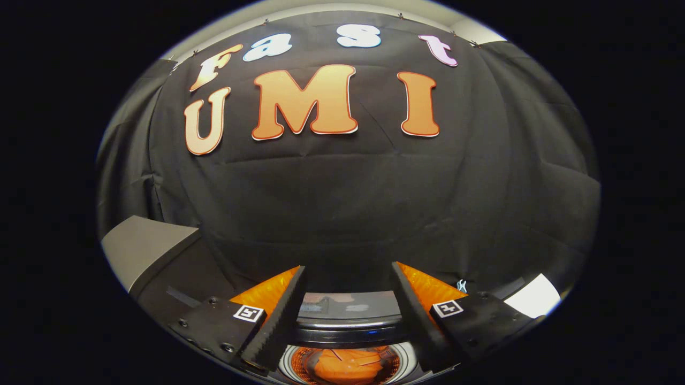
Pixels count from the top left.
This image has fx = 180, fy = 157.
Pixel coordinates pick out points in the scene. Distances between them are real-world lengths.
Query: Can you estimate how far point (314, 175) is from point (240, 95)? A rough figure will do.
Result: 489 millimetres
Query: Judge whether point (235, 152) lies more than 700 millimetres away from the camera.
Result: No
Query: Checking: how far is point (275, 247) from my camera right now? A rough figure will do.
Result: 619 millimetres
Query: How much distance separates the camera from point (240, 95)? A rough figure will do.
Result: 461 millimetres
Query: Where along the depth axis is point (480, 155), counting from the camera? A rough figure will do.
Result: 569 millimetres
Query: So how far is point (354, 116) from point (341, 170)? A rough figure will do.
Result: 211 millimetres
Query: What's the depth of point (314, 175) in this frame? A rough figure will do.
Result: 554 millimetres
